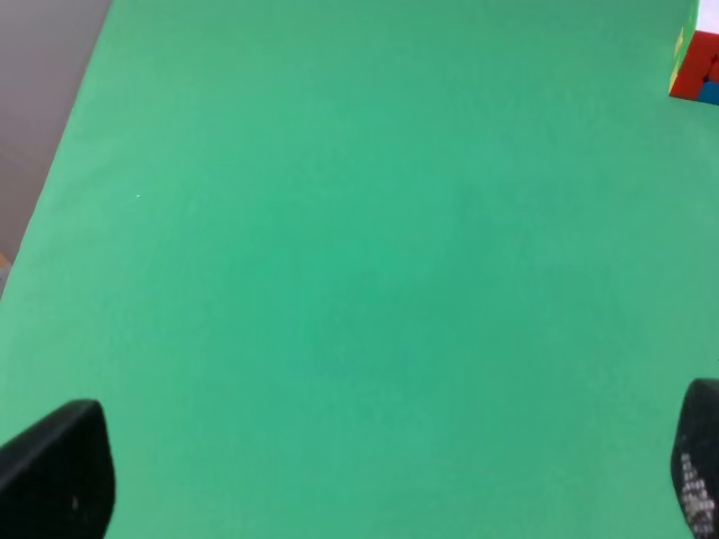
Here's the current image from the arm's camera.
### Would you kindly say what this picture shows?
It shows a mostly empty green surface with part of a colourful puzzle cube at the top right and two dark gripper fingers at the lower corners.

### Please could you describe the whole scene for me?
A smooth green surface fills most of the view, with a greyish area beyond its edge at the upper left. Part of a multicoloured cube, with red, blue, green, yellow and white showing, is cut off at the top right. Two black gripper fingers reach in from the lower left and lower right.

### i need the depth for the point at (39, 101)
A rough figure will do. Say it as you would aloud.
sixty-three centimetres

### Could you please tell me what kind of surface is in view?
A plain green tabletop or covering.

